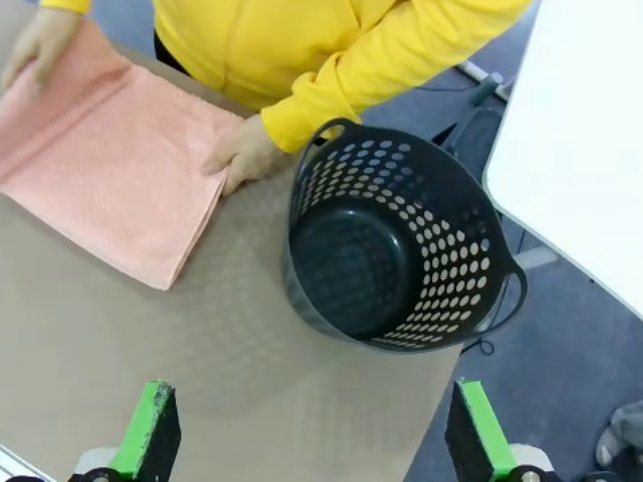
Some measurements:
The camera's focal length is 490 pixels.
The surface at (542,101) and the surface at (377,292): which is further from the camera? the surface at (542,101)
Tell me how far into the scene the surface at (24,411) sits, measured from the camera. 20.9 in
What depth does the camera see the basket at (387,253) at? 27.6 in
